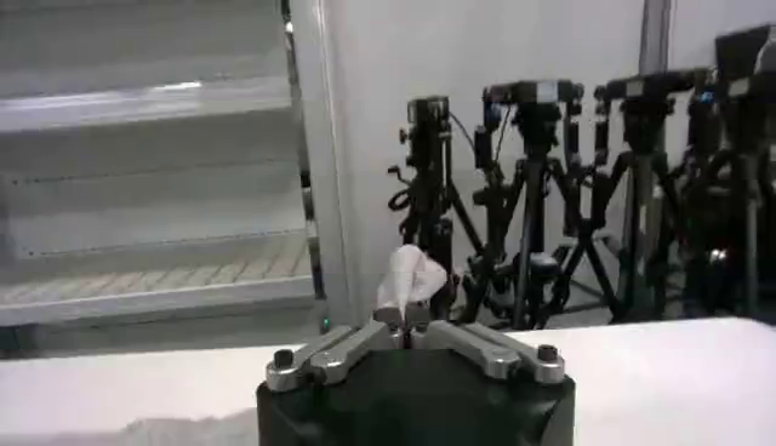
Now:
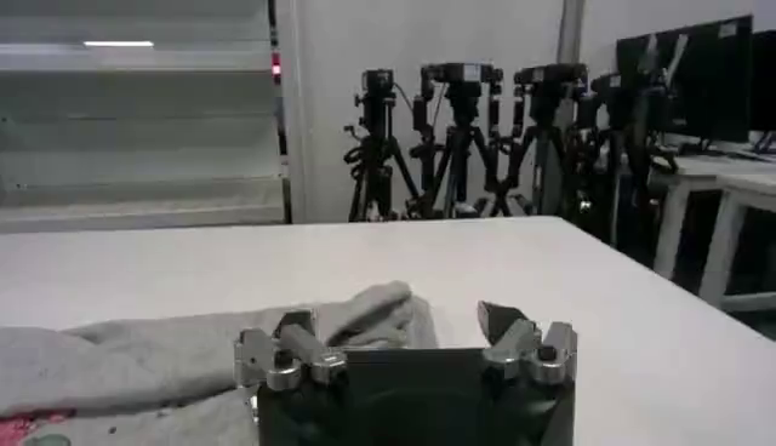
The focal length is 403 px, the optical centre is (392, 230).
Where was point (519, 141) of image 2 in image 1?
[605, 170]
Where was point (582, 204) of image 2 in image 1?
[713, 255]
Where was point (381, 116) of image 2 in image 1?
[436, 156]
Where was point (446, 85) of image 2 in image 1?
[513, 109]
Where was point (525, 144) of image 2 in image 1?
[617, 175]
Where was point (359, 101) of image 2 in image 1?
[405, 136]
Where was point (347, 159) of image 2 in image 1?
[392, 205]
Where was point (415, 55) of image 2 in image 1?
[466, 75]
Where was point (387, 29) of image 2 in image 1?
[432, 48]
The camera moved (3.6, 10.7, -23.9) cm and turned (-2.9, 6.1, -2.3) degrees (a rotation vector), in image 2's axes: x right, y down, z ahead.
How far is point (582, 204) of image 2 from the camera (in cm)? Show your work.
Match in image 1: (713, 255)
Lens distortion: small
Without the rotation = (713, 255) rotated by (2.9, -6.1, 2.3) degrees = (647, 245)
Disparity in x = 647 − 582 = 65 px
Pixels from centre = 647 − 392 = 255 px
Depth = (focal length × move right − pixels from centre × move ahead) / disparity = (403 × 3.6 − 255 × (-23.9)) / 65 = (1450.8 − (-6094.5)) / 65 = 7545.3 / 65 = 116.1 cm
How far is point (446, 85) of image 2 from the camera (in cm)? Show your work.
Match in image 1: (513, 109)
Lens distortion: small
Without the rotation = (513, 109) rotated by (2.9, -6.1, 2.3) degrees = (474, 94)
Disparity in x = 474 − 446 = 28 px
Pixels from centre = 474 − 392 = 82 px
Depth = (focal length × move right − pixels from centre × move ahead) / disparity = (403 × 3.6 − 82 × (-23.9)) / 28 = (1450.8 − (-1959.8)) / 28 = 3410.6 / 28 = 121.8 cm
